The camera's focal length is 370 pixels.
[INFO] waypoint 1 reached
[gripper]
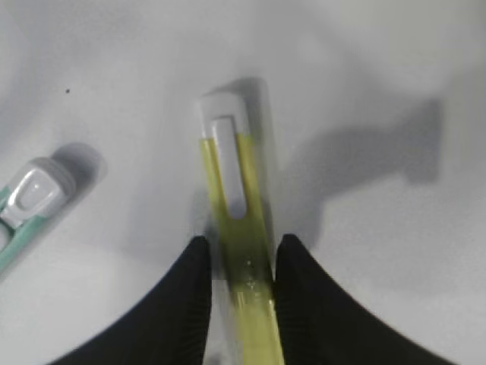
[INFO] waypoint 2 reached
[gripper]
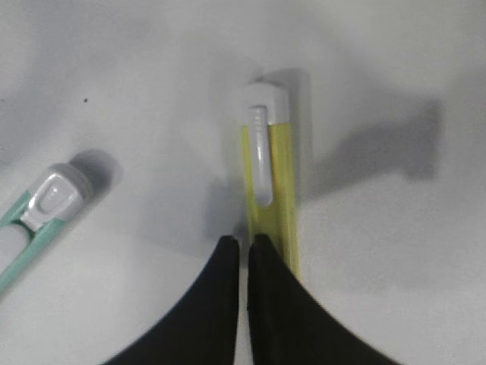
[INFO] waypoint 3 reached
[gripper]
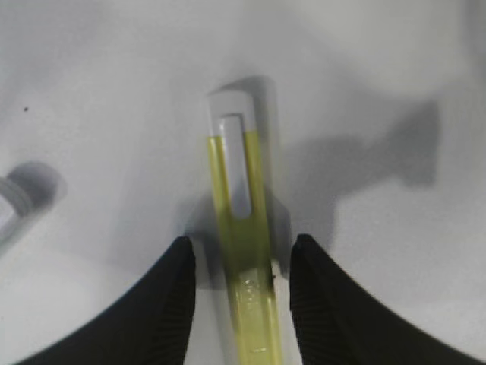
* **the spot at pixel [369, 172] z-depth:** 120 mm
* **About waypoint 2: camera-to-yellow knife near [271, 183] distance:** 121 mm
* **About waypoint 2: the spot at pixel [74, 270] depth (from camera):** 130 mm
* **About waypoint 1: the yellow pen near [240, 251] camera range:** 116 mm
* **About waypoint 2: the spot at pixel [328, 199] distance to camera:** 127 mm
